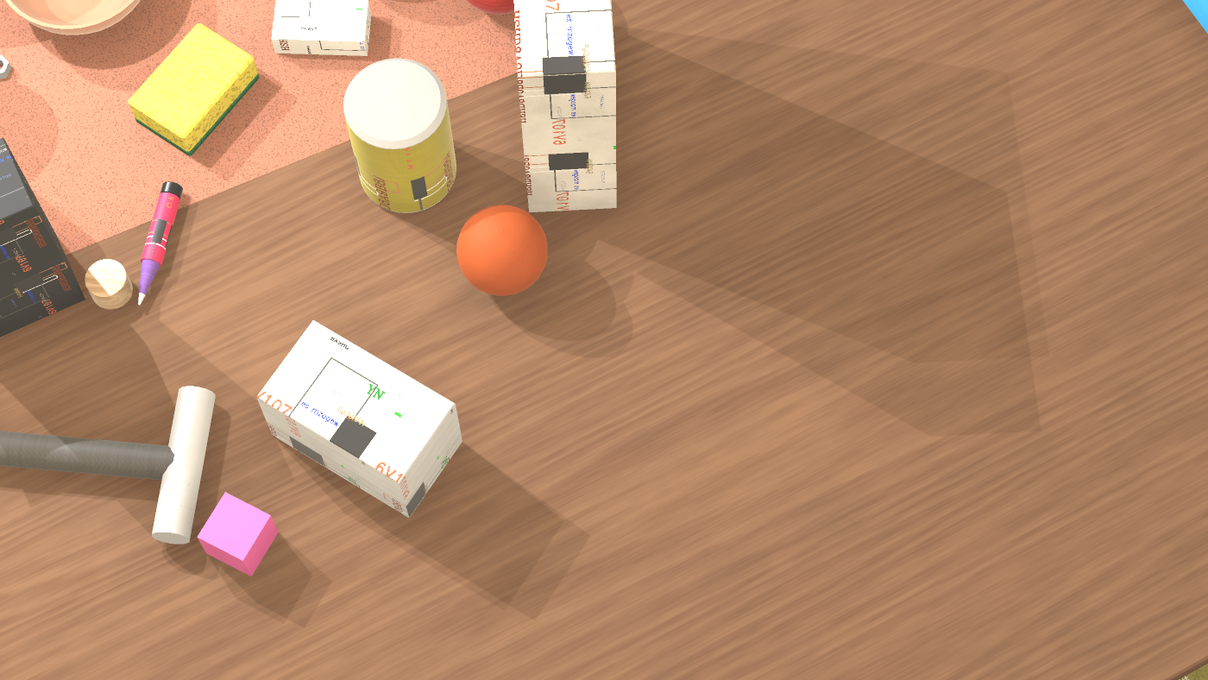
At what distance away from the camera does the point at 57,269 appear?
1.563m

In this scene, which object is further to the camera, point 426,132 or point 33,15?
point 33,15

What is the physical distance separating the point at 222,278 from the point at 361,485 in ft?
0.661

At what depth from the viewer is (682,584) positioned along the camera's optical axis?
60.26 inches

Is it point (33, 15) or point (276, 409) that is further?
point (33, 15)

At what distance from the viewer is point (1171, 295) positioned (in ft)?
5.299

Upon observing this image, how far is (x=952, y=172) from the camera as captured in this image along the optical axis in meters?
1.657

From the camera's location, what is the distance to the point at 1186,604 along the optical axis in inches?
59.93

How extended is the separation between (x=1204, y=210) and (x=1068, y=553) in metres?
0.296

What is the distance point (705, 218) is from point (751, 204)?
0.121ft

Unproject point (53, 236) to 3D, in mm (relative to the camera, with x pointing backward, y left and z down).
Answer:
(-1558, 393, -74)

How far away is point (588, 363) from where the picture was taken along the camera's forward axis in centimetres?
159.7

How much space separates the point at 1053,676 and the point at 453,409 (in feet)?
1.483

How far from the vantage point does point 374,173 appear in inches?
62.67

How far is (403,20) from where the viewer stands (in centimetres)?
171.3

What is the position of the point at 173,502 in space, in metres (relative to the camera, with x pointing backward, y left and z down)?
(-1.529, 0.302, 0.114)

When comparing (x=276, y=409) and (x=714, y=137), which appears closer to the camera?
(x=276, y=409)
